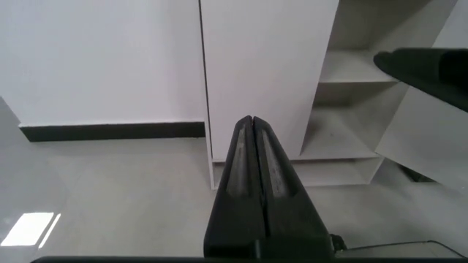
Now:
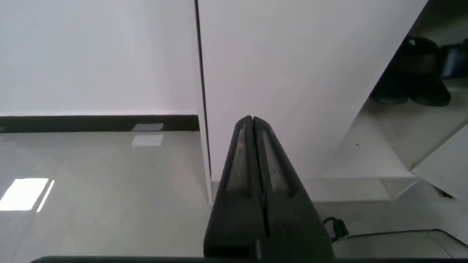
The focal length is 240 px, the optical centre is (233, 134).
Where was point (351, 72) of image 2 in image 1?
[304, 60]
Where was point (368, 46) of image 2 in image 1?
[311, 39]
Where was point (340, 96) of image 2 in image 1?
[301, 80]
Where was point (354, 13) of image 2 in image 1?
[296, 17]
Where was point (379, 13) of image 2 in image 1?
[313, 16]
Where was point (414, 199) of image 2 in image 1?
[387, 181]
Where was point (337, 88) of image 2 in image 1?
[297, 73]
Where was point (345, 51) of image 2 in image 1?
[297, 44]
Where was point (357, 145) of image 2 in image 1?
[330, 134]
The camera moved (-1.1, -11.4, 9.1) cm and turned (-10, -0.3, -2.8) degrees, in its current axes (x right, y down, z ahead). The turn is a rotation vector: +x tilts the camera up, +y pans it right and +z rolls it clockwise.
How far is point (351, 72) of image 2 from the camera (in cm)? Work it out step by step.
Same point in image 1: (304, 60)
Lens distortion: small
Without the rotation = (304, 60) rotated by (10, 0.3, 2.8) degrees = (315, 15)
Parallax in y = 15 − 72 = -57 px
Pixels from centre = 15 − 134 = -119 px
Depth = (focal length × move down − pixels from centre × move ahead) / parallax = (240 × (-11.4) − (-119) × 9.1) / (-57) = (-2736 − (-1082.9)) / (-57) = -1653.1 / (-57) = 29.0 cm
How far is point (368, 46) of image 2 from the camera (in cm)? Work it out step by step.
Same point in image 1: (311, 39)
Lens distortion: small
Without the rotation = (311, 39) rotated by (10, 0.3, 2.8) degrees = (326, -9)
Parallax in y = -9 − 46 = -55 px
Pixels from centre = -9 − 134 = -143 px
Depth = (focal length × move down − pixels from centre × move ahead) / parallax = (240 × (-11.4) − (-143) × 9.1) / (-55) = (-2736 − (-1301.3)) / (-55) = -1434.7 / (-55) = 26.1 cm
